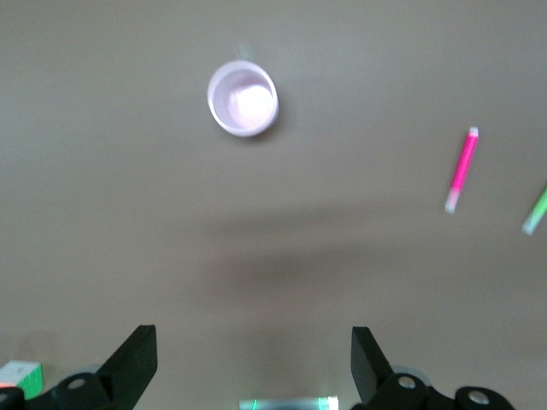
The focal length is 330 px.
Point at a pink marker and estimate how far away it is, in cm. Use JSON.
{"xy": [472, 140], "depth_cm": 50.5}
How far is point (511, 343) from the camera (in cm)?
59.5
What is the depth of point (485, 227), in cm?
55.0
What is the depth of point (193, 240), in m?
0.574
